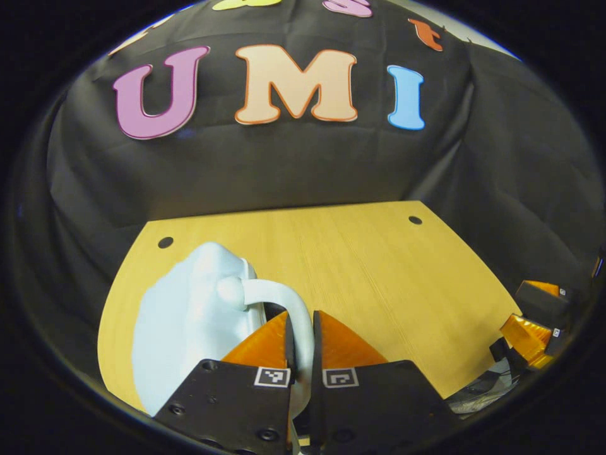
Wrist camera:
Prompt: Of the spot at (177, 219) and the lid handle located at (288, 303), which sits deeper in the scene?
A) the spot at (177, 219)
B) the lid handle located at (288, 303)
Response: A) the spot at (177, 219)

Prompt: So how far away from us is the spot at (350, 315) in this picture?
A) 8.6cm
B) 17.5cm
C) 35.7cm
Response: C) 35.7cm

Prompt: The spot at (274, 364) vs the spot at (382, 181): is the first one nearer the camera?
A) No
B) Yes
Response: B) Yes

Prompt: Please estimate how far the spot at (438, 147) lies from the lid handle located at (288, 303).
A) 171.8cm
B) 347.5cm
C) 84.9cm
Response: C) 84.9cm

